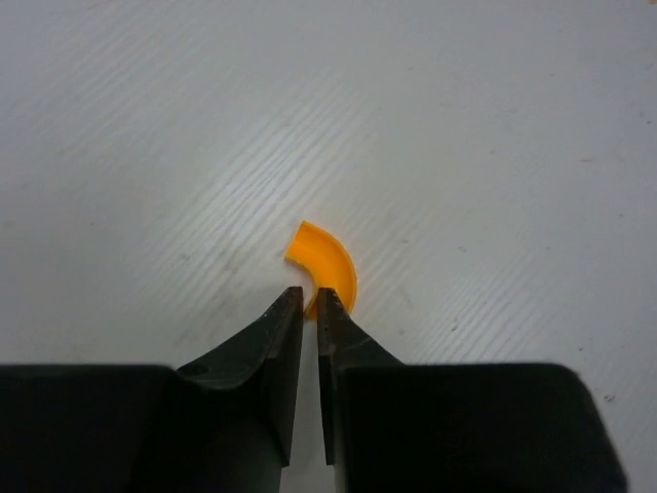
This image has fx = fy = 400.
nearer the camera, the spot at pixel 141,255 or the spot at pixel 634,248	The spot at pixel 141,255
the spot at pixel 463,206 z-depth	170 millimetres
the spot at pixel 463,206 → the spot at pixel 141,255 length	131 millimetres
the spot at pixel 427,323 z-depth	162 millimetres
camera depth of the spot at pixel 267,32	169 millimetres
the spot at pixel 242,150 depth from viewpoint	162 millimetres
